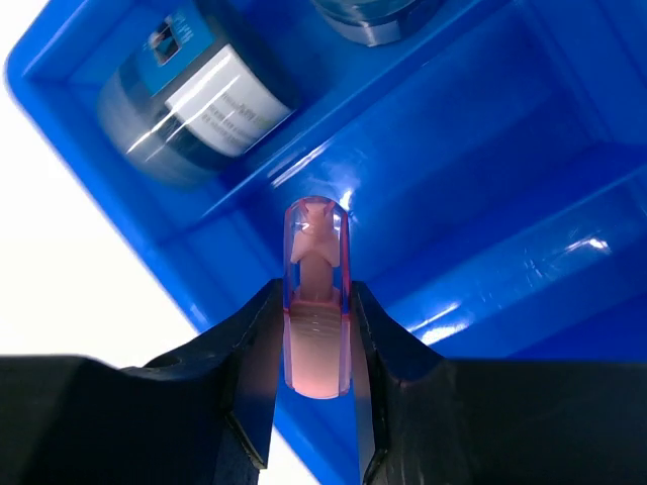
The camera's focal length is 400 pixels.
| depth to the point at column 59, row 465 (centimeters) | 3.1 |
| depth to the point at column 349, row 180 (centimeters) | 22.0 |
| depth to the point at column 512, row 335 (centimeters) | 22.8 |
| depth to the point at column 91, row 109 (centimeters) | 16.8 |
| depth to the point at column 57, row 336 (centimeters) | 29.7 |
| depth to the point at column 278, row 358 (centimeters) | 12.0 |
